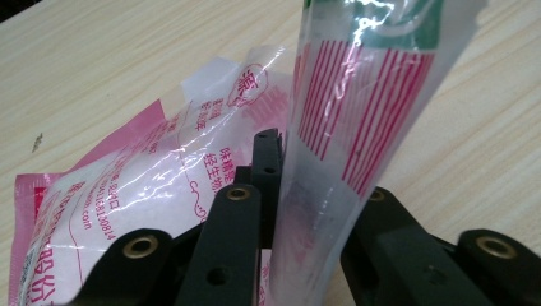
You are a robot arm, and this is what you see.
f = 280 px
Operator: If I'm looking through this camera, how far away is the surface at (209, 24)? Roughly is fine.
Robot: Approximately 21 cm
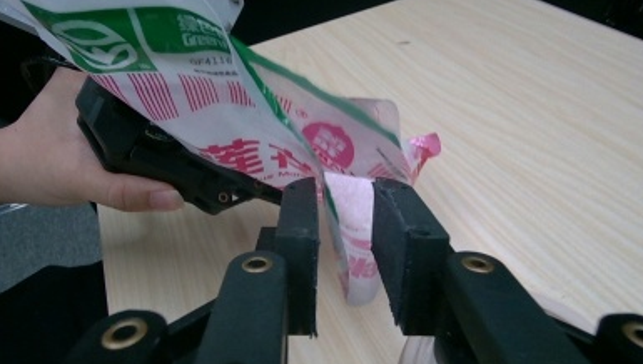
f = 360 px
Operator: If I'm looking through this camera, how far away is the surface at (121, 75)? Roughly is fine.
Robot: Approximately 13 cm
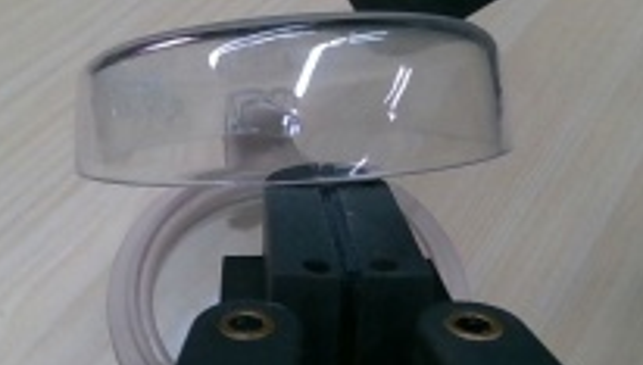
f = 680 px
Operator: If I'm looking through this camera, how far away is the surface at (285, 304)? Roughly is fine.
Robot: Approximately 8 cm
